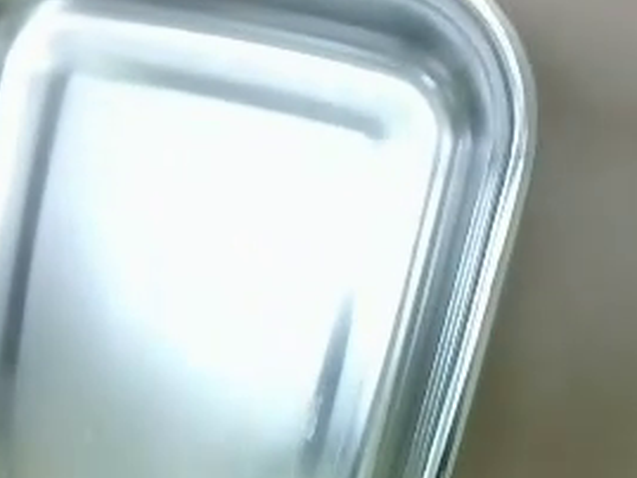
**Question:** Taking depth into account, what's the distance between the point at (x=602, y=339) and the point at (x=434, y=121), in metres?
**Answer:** ~0.059 m.

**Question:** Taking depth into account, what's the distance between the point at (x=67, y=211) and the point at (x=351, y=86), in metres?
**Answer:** ~0.069 m.

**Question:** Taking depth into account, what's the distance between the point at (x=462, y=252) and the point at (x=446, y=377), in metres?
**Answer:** ~0.028 m.

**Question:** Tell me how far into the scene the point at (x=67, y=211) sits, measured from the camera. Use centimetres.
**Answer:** ~19.1 cm.

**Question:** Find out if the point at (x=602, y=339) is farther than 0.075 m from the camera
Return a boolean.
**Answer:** True

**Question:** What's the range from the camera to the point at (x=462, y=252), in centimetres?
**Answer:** ~18.0 cm.

